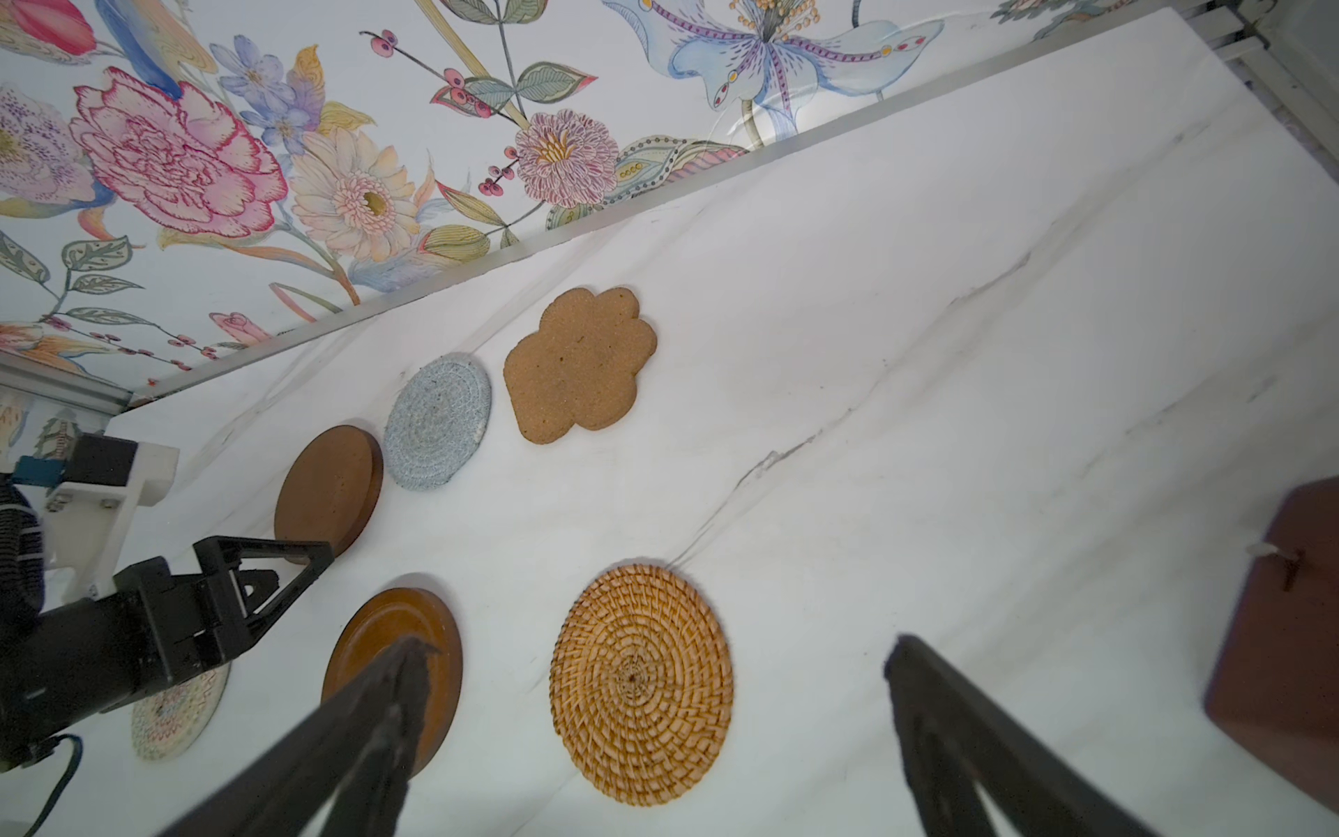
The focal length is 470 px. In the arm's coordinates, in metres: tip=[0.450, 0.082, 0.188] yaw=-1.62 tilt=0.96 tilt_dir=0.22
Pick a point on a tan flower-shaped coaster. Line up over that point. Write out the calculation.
Tan flower-shaped coaster: pixel (569, 370)
Where the gripper would land: (777, 656)
Gap right in the image: about -0.131 m
Gap up in the image: about 0.173 m
Image right, in the arm's axes = (cos(yaw), sin(yaw)) = (cos(-1.62), sin(-1.62)) = (-0.049, -0.999)
Image up, in the arm's axes = (-sin(yaw), cos(yaw)) = (0.999, -0.049)
Move = gap right * image right + gap up * image up = -0.131 * (-0.049, -0.999) + 0.173 * (0.999, -0.049) = (0.179, 0.122) m
Target = tip + move = (0.450, 0.082) + (0.179, 0.122) = (0.629, 0.204) m
Length of the move = sqrt(0.179^2 + 0.122^2) = 0.217 m
Lined up already (within 0.02 m)? 0.217 >= 0.02, so no
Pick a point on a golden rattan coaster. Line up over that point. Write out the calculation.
Golden rattan coaster: pixel (639, 675)
Where the gripper would land: (777, 656)
Gap right in the image: about -0.076 m
Gap up in the image: about -0.011 m
Image right, in the arm's axes = (cos(yaw), sin(yaw)) = (cos(-1.62), sin(-1.62)) = (-0.049, -0.999)
Image up, in the arm's axes = (-sin(yaw), cos(yaw)) = (0.999, -0.049)
Move = gap right * image right + gap up * image up = -0.076 * (-0.049, -0.999) + (-0.011) * (0.999, -0.049) = (-0.007, 0.076) m
Target = tip + move = (0.450, 0.082) + (-0.007, 0.076) = (0.443, 0.158) m
Length of the move = sqrt((-0.007)^2 + 0.076^2) = 0.076 m
Lined up already (within 0.02 m)? 0.076 >= 0.02, so no
